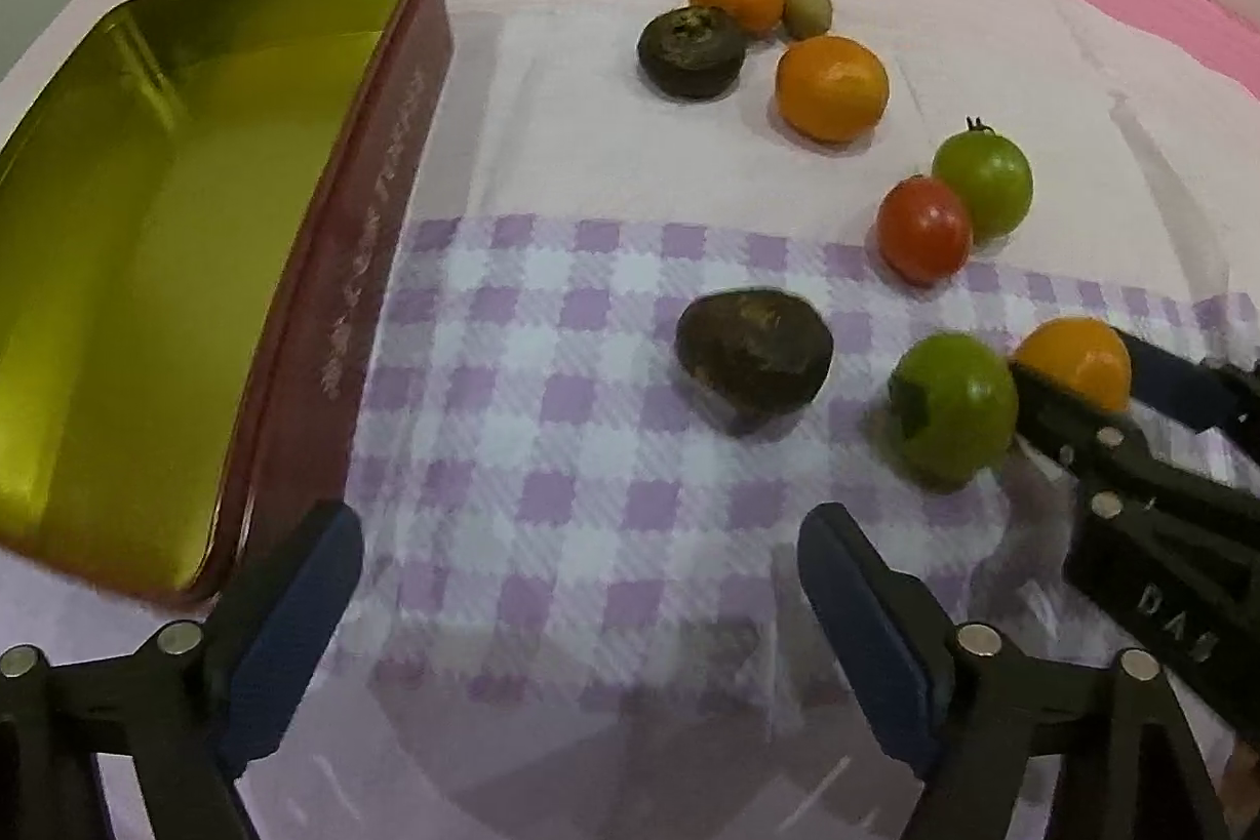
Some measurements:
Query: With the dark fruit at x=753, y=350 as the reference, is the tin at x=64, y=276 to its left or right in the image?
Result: left
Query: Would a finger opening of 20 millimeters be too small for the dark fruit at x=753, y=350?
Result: yes
